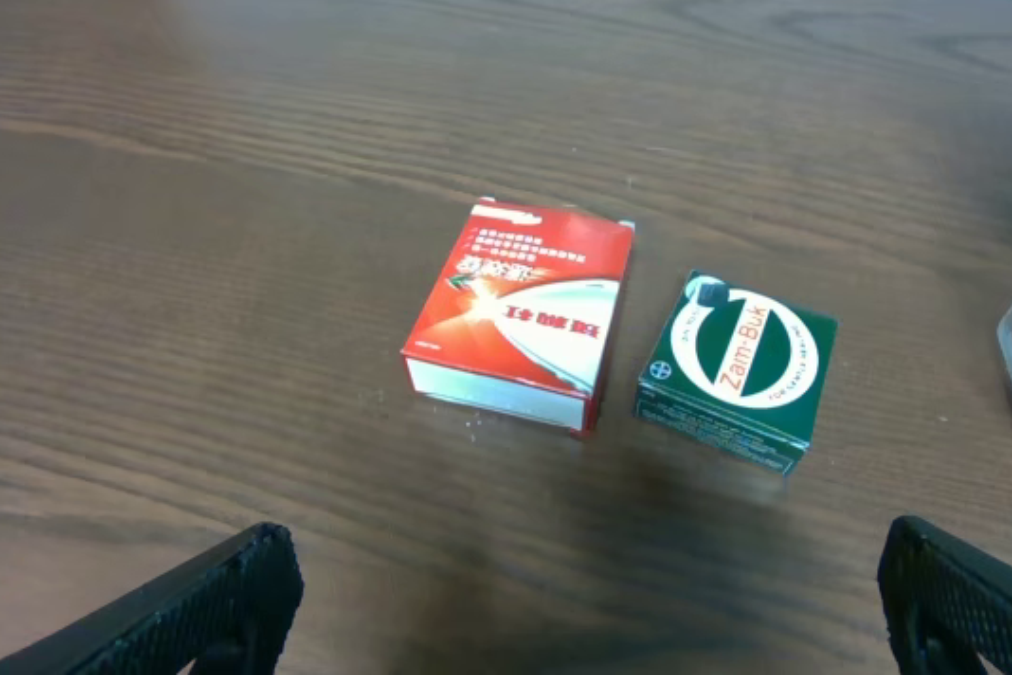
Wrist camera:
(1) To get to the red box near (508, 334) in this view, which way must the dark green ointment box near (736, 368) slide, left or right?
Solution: left
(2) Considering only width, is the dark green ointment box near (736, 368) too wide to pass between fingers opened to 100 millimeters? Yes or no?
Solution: no
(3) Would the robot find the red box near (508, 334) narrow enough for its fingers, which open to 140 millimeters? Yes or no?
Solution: yes
